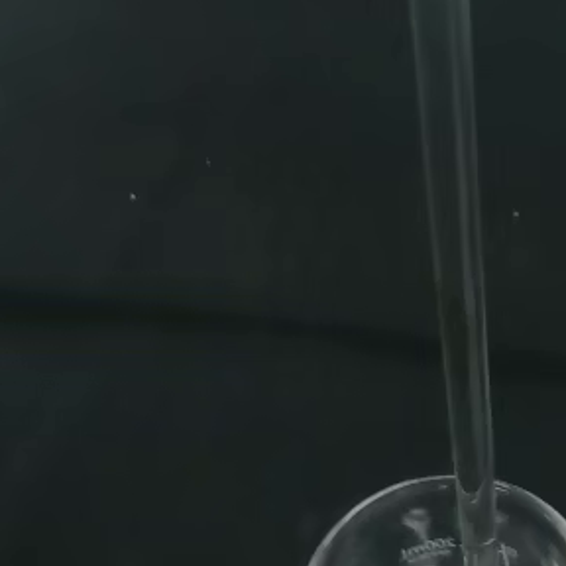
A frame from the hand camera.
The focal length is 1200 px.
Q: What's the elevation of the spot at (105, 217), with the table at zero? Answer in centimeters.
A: 0.0cm.
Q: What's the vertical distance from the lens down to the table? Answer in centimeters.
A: 34.8cm.
